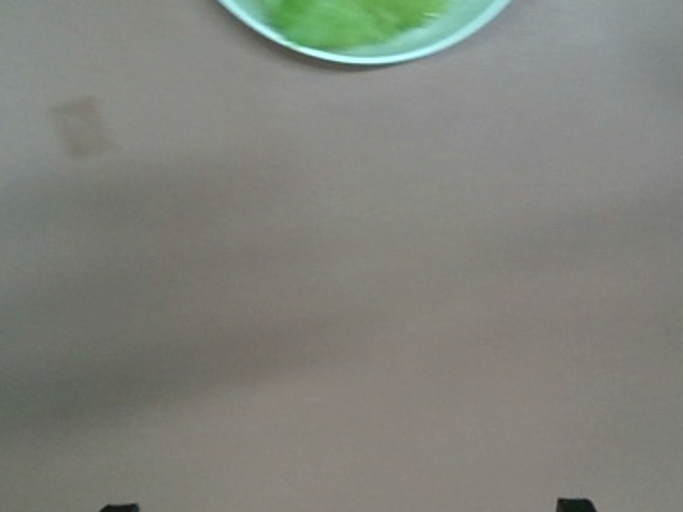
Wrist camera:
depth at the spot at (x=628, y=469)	46.0 cm
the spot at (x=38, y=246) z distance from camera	40.0 cm
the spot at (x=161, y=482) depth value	44.0 cm
